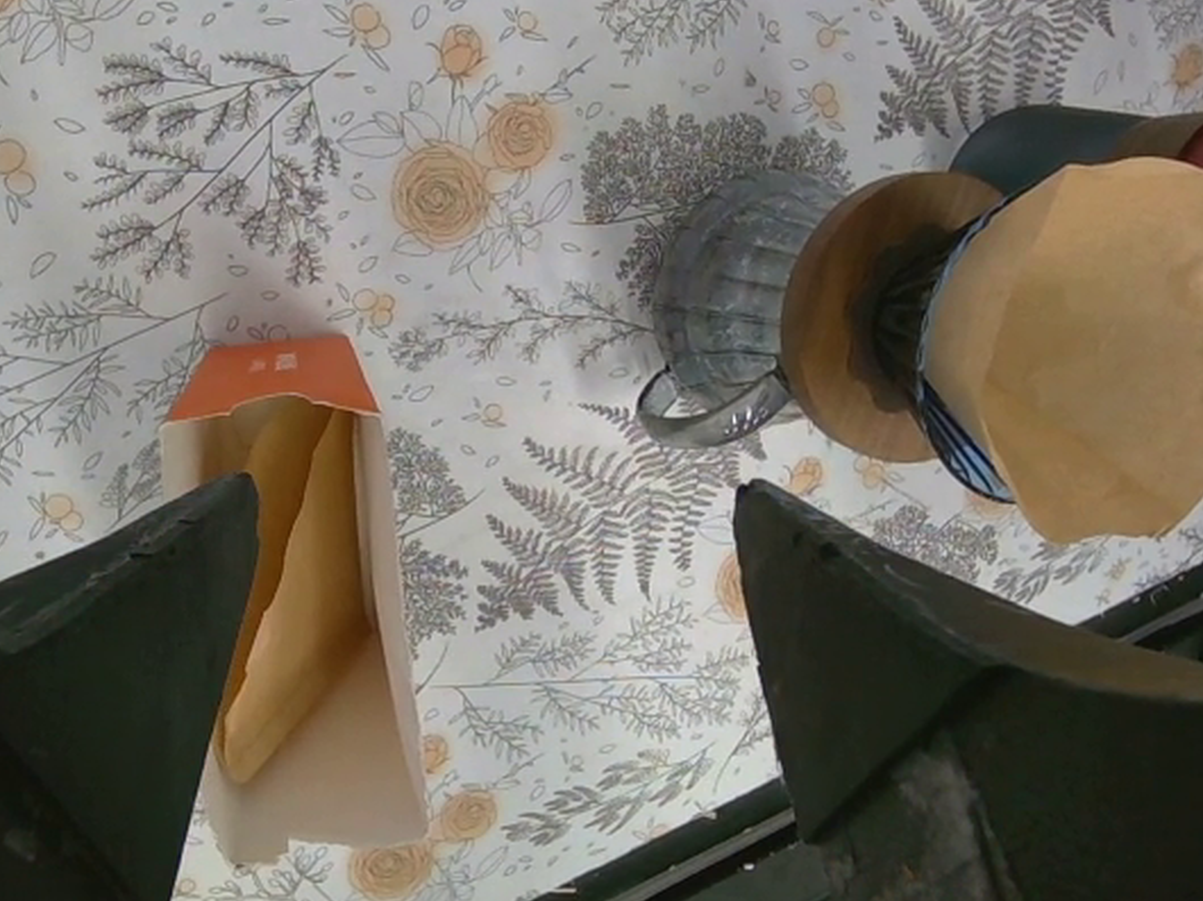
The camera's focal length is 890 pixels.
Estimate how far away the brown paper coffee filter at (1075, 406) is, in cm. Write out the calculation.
Actual span ≈ 9.8 cm
Opposite edges: (1075, 166), (1075, 539)
Apparent span = 539 - 166 = 373 px
Distance = focal length · actual span / apparent span = 890 · 9.8 / 373 = 23.4 cm
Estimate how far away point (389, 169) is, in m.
0.348
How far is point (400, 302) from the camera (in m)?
0.359
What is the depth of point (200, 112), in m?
0.326
